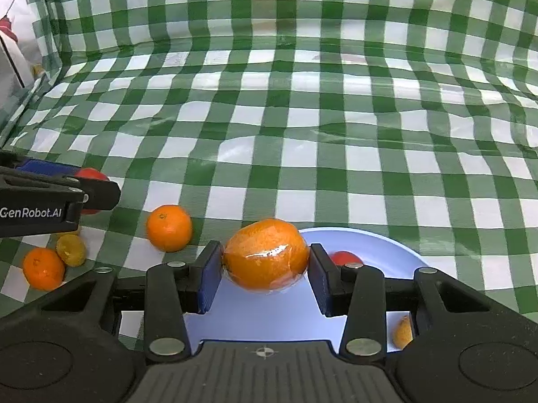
Horizontal move in the image needed to bring the plastic-wrapped orange near column 267, row 254 to the green checked cloth near column 394, row 55: right.
Horizontal move in the image needed to bring the plate near column 287, row 314 to the green checked cloth near column 394, row 55: right.
depth from camera, the plastic-wrapped orange near column 267, row 254 vs the green checked cloth near column 394, row 55: closer
toward the plastic-wrapped orange near column 267, row 254, the camera-relative depth direction for the plate near column 287, row 314: closer
The way the green checked cloth near column 394, row 55 must go, vertically in the frame, to land at the plate near column 287, row 314 is down.
